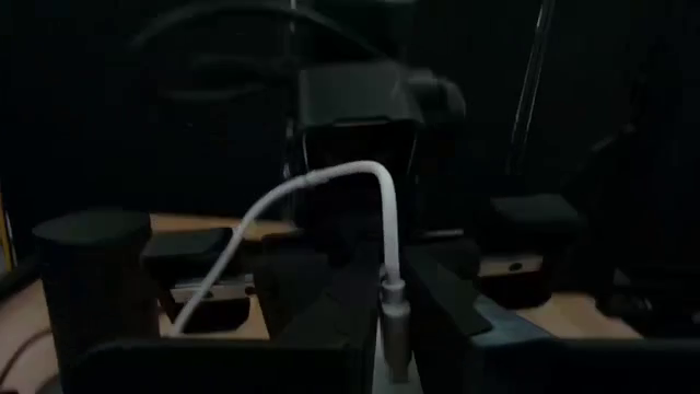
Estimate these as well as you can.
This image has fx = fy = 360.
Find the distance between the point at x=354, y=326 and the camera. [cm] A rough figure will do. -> 6cm
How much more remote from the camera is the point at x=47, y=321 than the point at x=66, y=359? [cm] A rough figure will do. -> 10cm
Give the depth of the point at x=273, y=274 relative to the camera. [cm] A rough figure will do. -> 14cm
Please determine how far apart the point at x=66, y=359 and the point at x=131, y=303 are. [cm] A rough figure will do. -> 6cm
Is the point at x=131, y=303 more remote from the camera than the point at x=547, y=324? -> no
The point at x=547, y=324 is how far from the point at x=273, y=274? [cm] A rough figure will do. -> 38cm
